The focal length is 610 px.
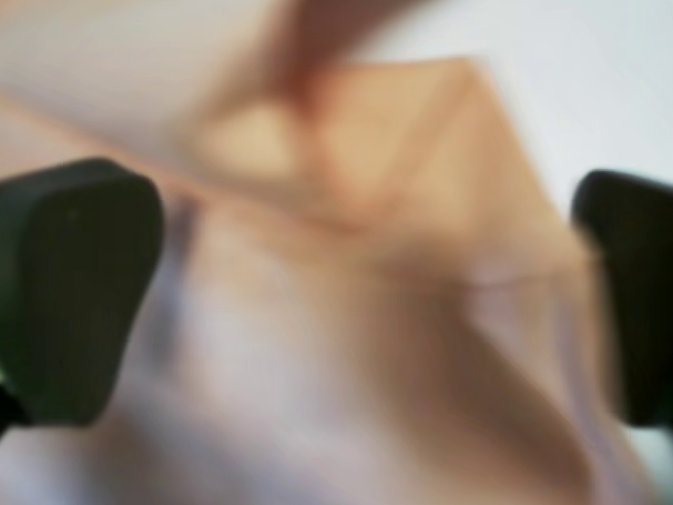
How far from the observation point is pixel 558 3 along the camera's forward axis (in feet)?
0.43

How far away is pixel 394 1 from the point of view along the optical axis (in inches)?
5.59

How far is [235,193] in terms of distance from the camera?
123mm

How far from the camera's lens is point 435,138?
11.2cm

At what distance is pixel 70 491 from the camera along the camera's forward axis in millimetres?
170

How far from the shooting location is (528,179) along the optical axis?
0.371 ft

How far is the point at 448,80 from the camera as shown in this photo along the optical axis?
0.419 ft

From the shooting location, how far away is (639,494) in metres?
0.12

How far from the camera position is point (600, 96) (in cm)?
12.7

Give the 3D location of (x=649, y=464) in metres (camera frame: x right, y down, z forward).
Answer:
(0.062, 0.042, 0.120)

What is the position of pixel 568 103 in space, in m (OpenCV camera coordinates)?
(0.050, -0.032, 0.129)
